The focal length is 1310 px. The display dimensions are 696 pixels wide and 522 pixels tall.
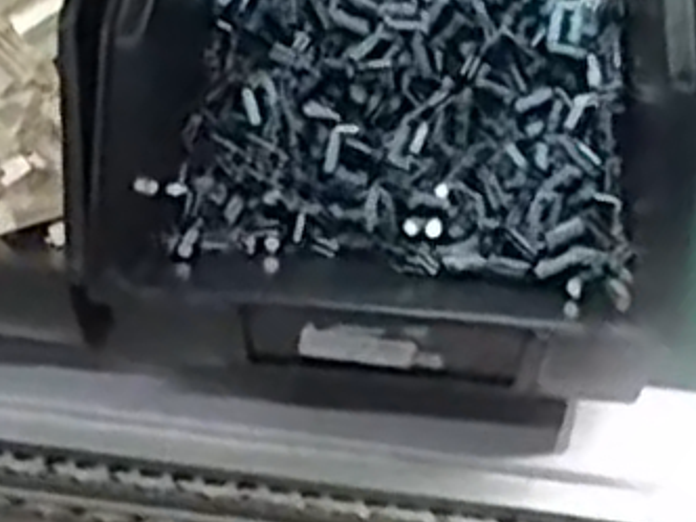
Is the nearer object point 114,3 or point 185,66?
point 114,3

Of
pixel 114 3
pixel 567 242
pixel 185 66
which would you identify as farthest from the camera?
pixel 185 66

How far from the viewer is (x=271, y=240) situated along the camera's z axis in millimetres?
381

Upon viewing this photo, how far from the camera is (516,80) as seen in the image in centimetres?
41.6

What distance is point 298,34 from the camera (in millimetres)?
425

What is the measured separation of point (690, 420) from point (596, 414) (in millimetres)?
29

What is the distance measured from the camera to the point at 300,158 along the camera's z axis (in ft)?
1.33

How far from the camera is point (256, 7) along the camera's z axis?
42.3 cm

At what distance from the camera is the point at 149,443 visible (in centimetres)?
39.7

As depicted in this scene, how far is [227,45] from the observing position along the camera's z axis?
41.7cm

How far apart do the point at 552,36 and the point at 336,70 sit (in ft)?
0.23

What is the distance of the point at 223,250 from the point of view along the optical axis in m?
0.38

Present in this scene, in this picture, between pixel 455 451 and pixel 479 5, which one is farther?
pixel 479 5

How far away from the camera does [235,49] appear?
1.366 ft

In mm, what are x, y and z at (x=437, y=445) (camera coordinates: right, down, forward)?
(26, 54, 393)

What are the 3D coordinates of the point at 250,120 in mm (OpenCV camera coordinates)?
(-30, -44, 408)

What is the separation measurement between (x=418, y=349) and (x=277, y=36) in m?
0.13

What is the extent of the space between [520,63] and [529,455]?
0.12m

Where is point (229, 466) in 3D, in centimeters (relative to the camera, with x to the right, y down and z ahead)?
(-3.5, 6.0, 39.4)

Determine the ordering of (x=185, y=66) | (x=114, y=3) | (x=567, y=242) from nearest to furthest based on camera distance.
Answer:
(x=114, y=3) < (x=567, y=242) < (x=185, y=66)

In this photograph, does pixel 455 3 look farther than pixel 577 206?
Yes

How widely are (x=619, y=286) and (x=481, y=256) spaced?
41 millimetres
